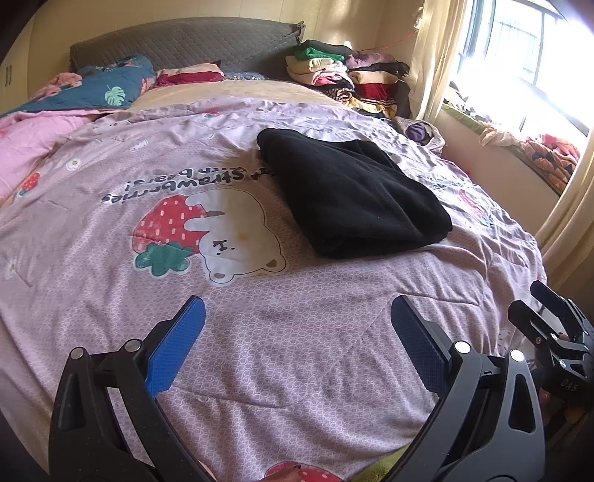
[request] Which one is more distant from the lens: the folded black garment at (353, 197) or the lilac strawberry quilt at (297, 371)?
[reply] the folded black garment
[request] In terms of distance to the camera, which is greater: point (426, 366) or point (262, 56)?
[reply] point (262, 56)
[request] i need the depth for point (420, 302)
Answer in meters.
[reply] 0.195 m
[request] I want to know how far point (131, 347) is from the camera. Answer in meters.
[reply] 0.061 m
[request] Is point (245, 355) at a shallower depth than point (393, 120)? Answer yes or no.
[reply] yes
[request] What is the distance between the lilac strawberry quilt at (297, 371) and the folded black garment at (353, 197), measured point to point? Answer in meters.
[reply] 0.159 m
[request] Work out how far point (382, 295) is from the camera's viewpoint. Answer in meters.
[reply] 0.192 m
